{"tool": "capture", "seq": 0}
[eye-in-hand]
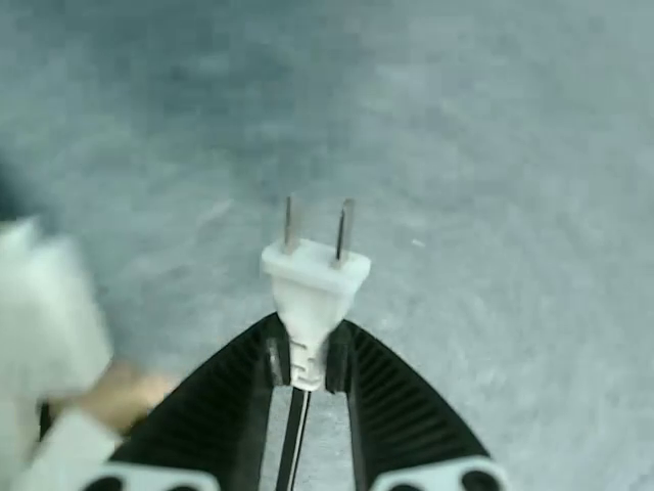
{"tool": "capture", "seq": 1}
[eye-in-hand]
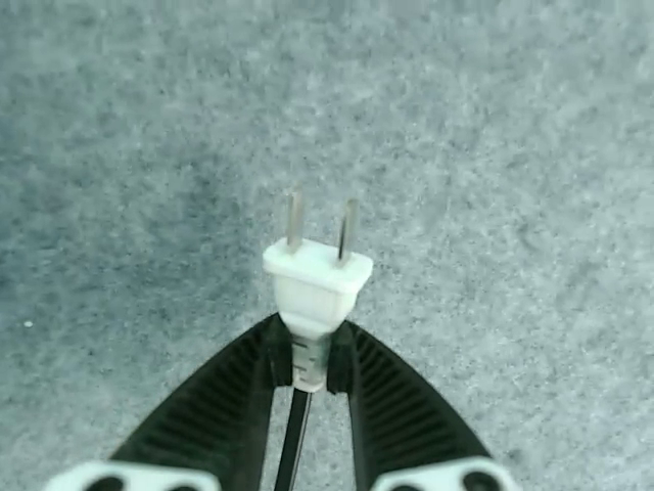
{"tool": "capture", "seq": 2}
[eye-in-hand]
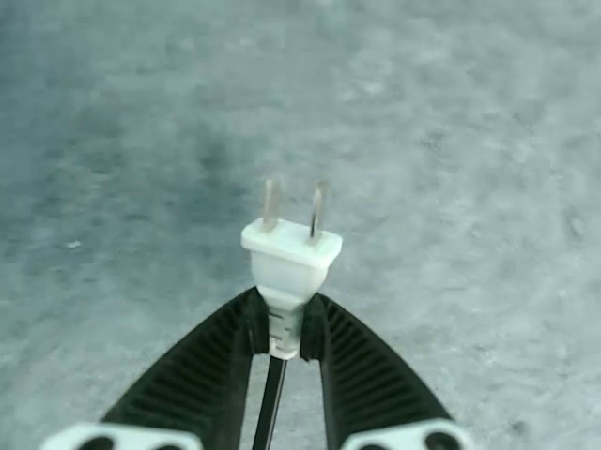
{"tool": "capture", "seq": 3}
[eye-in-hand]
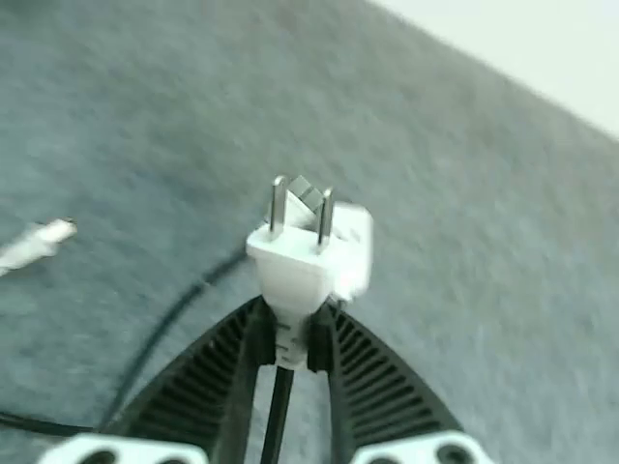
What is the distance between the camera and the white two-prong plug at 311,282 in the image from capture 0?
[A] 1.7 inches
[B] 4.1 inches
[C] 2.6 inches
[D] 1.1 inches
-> [B]
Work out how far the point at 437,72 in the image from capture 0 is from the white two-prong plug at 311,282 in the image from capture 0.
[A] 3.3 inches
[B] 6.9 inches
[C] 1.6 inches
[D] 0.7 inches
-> [A]
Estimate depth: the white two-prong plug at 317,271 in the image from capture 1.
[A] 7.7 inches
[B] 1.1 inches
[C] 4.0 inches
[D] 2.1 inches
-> [C]
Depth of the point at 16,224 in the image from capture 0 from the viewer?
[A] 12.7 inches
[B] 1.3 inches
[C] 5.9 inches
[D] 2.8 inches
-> [C]
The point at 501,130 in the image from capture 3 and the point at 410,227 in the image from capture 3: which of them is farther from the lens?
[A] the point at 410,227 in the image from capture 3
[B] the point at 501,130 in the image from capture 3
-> [B]
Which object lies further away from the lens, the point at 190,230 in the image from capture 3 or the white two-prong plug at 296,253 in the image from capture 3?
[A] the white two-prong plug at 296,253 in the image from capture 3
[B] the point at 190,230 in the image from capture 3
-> [B]
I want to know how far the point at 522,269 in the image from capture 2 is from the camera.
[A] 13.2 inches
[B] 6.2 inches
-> [B]
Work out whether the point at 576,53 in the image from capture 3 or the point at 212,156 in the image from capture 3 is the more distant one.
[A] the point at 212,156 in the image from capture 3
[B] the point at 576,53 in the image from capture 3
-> [B]
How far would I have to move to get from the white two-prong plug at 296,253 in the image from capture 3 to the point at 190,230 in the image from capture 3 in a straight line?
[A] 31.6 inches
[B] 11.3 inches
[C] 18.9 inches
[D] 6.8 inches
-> [D]
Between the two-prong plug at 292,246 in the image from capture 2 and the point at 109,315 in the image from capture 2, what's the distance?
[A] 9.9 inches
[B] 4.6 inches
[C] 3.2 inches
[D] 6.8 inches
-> [C]
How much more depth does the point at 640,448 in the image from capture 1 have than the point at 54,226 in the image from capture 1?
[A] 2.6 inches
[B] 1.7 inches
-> [B]
